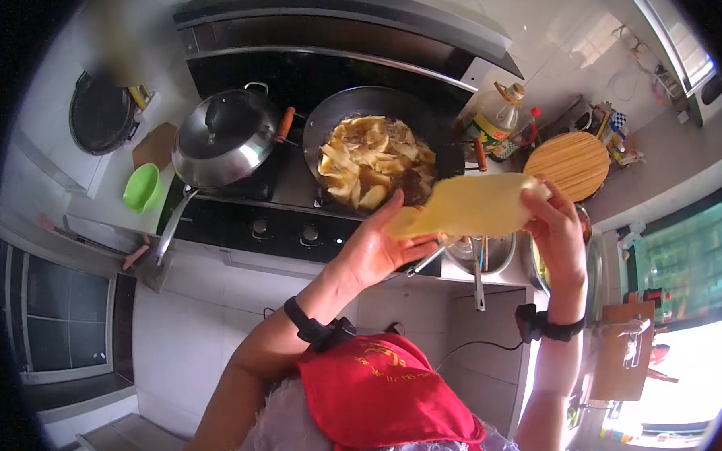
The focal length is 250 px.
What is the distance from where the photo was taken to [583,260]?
20.4 centimetres

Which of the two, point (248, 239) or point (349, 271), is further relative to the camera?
point (248, 239)

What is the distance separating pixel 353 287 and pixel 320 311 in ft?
0.181

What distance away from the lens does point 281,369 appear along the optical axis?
25.7 cm

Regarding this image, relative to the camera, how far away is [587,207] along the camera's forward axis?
756 mm

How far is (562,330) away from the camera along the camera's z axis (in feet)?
0.746

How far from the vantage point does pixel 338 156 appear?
2.069 ft

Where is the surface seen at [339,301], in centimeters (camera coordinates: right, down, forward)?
(-3.0, 10.0, 32.0)

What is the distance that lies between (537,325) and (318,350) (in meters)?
0.311

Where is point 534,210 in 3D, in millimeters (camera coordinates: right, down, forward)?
(202, -21, 239)

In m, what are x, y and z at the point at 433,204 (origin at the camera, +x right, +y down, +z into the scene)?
(0.099, -0.030, 0.327)

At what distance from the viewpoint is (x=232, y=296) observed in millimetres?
1275

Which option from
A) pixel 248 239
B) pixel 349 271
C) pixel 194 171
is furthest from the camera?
pixel 248 239

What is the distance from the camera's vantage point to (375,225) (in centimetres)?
31.7

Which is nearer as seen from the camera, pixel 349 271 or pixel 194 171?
pixel 349 271

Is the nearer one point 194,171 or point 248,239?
point 194,171

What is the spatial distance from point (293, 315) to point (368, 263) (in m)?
0.125

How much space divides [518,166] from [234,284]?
60.99 inches

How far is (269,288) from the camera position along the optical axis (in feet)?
4.385

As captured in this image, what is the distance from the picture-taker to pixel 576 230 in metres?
0.207

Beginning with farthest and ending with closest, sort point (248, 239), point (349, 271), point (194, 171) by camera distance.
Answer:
1. point (248, 239)
2. point (194, 171)
3. point (349, 271)

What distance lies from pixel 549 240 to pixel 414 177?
1.459 feet

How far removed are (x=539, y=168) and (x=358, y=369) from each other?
33.48 inches
